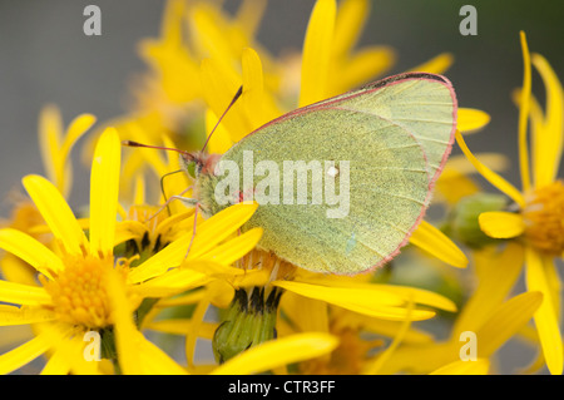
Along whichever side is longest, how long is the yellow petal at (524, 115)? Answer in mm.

About 17 mm

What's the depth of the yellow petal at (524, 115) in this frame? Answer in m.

About 0.121 m

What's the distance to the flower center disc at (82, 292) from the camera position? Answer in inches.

About 4.1 in

